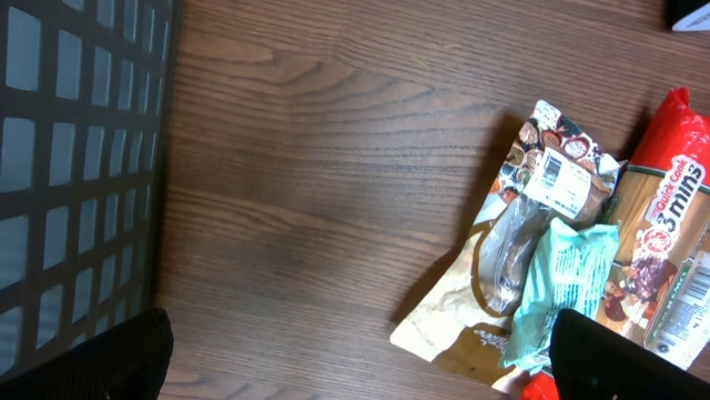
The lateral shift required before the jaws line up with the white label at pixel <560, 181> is 154mm to the right.
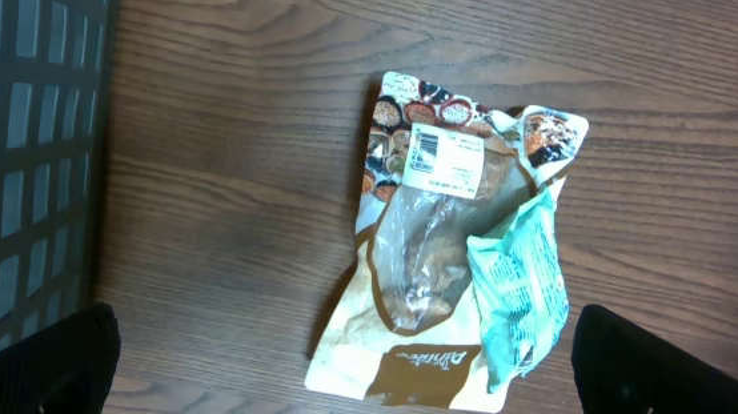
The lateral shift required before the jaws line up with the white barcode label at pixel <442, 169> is 65mm to the right.
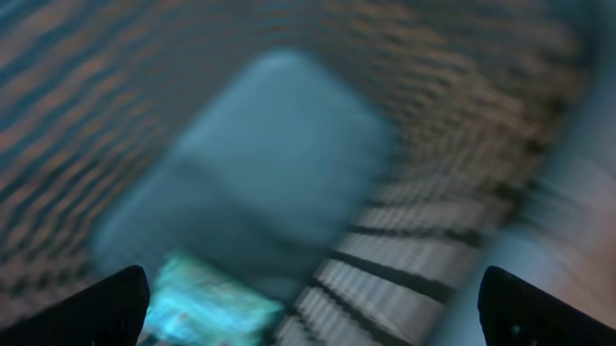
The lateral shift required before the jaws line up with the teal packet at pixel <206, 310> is 109mm to the left.
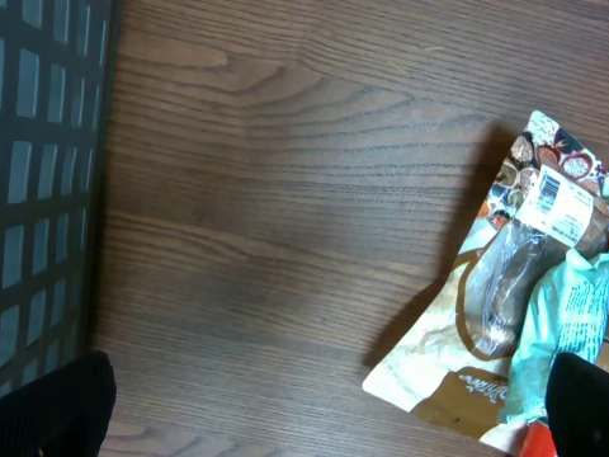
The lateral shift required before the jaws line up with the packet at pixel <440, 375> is 83mm to the right.
